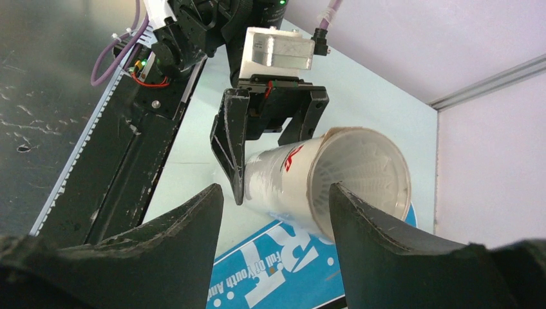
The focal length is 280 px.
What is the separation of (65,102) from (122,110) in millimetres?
83

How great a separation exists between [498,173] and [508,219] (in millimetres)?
116

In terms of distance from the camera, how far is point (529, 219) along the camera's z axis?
1.963 ft

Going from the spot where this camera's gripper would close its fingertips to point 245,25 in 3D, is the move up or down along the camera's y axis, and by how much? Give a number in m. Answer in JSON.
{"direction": "up", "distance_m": 0.155}

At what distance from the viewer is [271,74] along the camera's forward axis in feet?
0.880

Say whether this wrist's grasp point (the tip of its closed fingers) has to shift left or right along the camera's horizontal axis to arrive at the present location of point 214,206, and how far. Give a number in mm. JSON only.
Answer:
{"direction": "left", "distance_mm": 28}

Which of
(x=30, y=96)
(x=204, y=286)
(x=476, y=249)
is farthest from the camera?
(x=30, y=96)

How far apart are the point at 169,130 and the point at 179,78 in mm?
100

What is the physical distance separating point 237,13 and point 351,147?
19.9 cm

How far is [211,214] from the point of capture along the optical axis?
0.405ft

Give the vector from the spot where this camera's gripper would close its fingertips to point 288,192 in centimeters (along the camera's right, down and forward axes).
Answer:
(0.9, 0.5, 2.1)

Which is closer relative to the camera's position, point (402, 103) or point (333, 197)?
point (333, 197)

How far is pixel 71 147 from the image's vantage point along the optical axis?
1.422 ft

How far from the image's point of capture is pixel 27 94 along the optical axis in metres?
0.425

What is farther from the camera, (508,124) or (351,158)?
(508,124)

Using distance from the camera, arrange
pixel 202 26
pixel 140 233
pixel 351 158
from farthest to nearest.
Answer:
1. pixel 202 26
2. pixel 351 158
3. pixel 140 233

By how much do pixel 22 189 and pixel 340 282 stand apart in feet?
1.875

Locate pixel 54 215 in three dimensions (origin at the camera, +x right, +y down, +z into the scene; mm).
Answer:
(-326, 89, 405)

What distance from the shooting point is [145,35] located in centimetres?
52.7

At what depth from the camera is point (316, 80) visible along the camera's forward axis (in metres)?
0.689

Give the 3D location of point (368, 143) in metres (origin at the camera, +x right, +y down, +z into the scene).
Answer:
(0.054, -0.006, 0.161)

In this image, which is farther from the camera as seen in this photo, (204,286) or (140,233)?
(204,286)

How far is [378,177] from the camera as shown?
17.0 cm

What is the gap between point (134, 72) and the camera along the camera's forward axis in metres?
0.492

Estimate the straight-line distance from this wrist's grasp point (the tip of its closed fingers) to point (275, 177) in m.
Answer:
0.044

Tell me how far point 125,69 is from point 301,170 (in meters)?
0.471

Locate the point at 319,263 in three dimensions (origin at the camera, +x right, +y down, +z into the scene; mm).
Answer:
(89, 221, 563)
